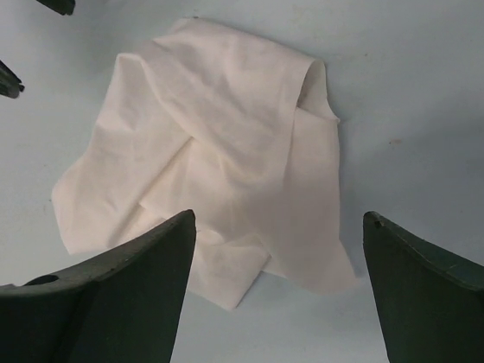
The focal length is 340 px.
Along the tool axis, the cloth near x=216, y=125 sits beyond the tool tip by 6.7 centimetres.
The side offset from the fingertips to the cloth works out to 3.5 centimetres to the left.
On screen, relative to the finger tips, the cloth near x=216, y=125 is higher.
